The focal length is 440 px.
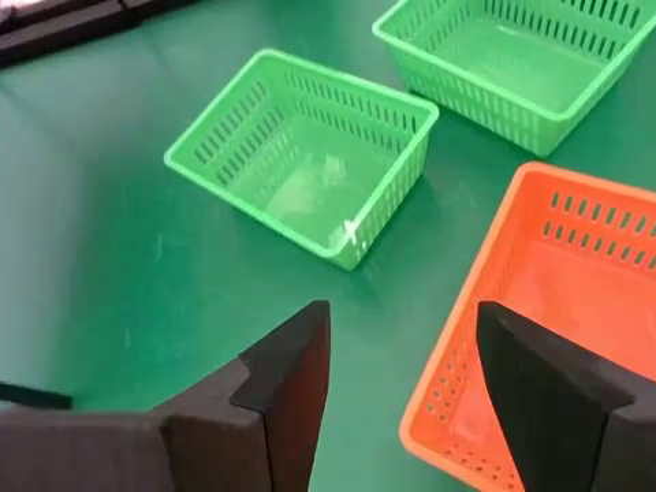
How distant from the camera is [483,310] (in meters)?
0.10

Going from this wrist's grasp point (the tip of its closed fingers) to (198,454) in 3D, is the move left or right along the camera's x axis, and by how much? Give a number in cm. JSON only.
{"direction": "left", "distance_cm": 3.1}

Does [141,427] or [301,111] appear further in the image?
[301,111]

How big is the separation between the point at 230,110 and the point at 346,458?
0.25 metres

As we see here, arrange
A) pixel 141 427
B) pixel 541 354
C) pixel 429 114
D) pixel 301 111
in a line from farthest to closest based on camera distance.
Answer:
pixel 301 111 > pixel 429 114 > pixel 541 354 > pixel 141 427

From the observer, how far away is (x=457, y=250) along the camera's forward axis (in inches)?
10.95

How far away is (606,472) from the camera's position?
5.6 cm

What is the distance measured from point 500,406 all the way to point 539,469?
0.02 m

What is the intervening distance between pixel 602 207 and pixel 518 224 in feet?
0.14

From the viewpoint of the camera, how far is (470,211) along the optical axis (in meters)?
0.29

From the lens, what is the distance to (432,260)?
28.1 centimetres

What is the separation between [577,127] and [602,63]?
0.06 meters

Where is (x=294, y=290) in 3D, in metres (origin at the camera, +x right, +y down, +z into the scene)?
(-0.022, 0.030, 0.302)

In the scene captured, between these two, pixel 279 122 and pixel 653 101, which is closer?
pixel 653 101

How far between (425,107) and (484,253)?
3.99 inches

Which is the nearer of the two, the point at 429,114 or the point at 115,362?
the point at 429,114

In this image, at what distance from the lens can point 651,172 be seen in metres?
0.26

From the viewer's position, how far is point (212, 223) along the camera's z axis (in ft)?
1.15

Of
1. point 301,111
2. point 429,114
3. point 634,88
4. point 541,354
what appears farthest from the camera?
point 301,111

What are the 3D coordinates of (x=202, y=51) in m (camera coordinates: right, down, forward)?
(-0.123, -0.193, 0.451)

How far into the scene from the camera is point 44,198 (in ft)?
1.39

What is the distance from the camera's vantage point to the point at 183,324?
31.7cm

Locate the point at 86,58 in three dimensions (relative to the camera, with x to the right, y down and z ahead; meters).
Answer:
(-0.264, -0.206, 0.508)

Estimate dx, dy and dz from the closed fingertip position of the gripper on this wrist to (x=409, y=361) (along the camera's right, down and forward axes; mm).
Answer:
(29, 48, 150)

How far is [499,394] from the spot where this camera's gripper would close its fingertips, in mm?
27

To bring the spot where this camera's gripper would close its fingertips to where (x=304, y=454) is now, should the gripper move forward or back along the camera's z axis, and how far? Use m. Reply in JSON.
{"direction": "back", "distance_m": 0.028}

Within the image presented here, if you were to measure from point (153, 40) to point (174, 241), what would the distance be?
0.26 m
